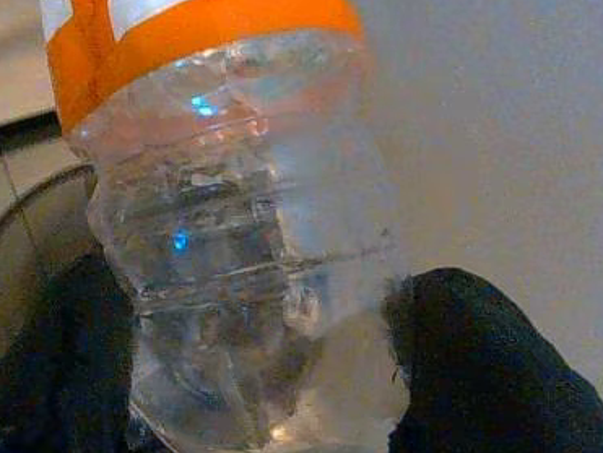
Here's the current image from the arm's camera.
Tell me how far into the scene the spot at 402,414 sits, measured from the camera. 3.6 inches or so.
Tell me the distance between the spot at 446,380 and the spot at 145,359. roughly 1.6 inches
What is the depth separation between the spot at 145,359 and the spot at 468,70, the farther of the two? Around 7.5 inches, I think.
